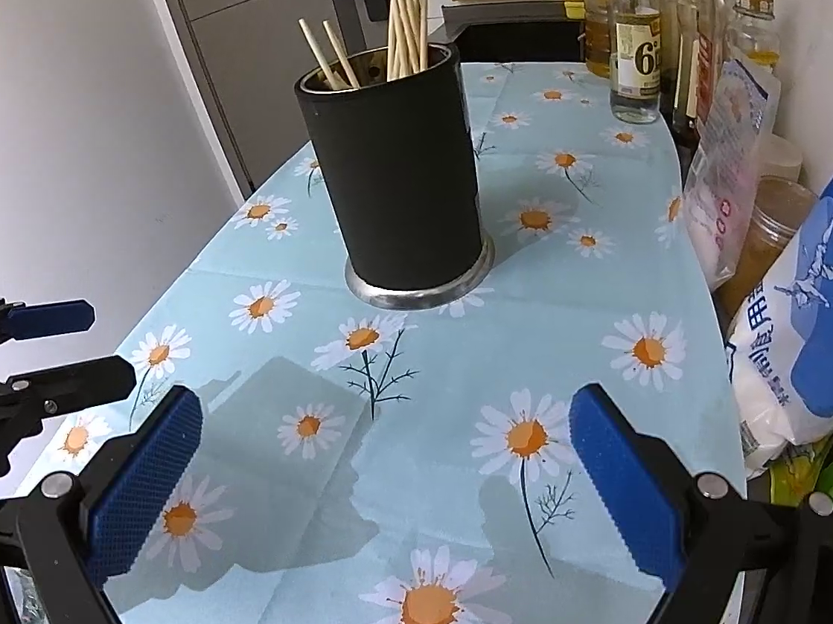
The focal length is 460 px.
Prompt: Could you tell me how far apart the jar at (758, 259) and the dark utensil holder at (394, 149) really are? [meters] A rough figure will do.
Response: 0.23 meters

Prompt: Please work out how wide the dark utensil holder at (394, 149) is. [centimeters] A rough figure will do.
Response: 10 centimeters

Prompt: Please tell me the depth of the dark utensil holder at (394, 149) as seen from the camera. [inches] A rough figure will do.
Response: 10 inches

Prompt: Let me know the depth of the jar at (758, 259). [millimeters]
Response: 203 millimeters

